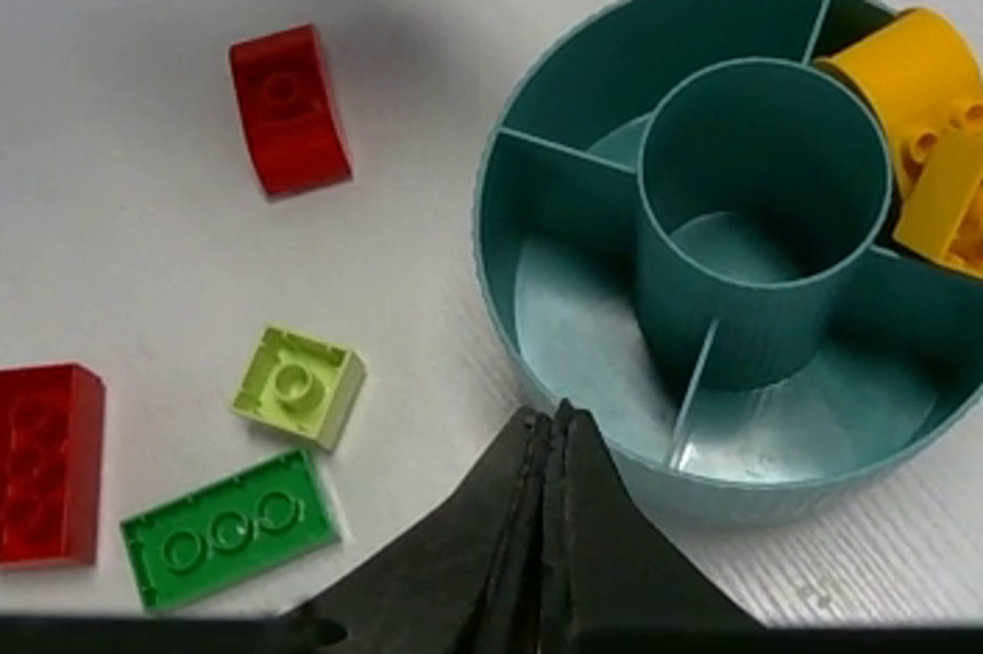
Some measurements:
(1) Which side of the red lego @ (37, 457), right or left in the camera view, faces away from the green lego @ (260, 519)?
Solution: left
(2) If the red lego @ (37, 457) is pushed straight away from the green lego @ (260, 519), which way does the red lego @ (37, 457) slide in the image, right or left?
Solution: left
